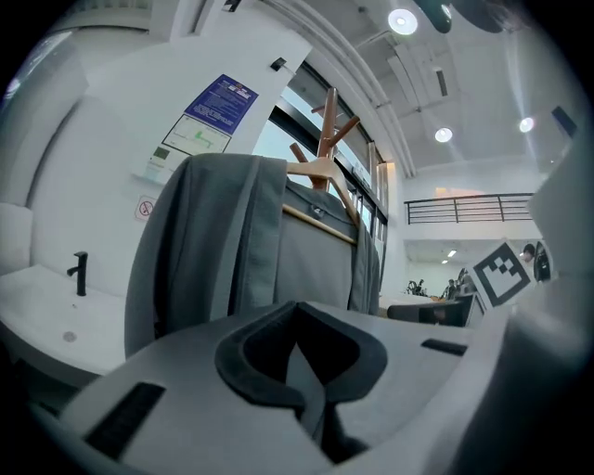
> Which is closer to where the photo was taken from, pixel x=173, y=170 or pixel x=196, y=285?
pixel x=196, y=285
> camera to pixel x=397, y=132 longer than camera to pixel x=313, y=262? Reply YES or NO.
YES
> Tell me the distance from the viewpoint to pixel x=359, y=229. Answer in cm.
29.8cm
